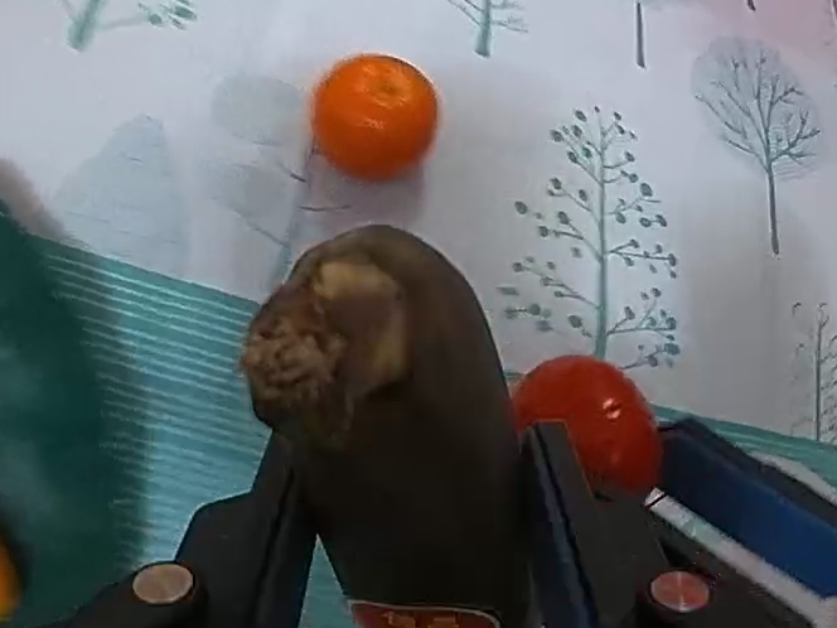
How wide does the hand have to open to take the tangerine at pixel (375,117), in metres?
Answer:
Approximately 0.04 metres.
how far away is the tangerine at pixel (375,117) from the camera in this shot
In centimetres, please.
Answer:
Approximately 26 centimetres.
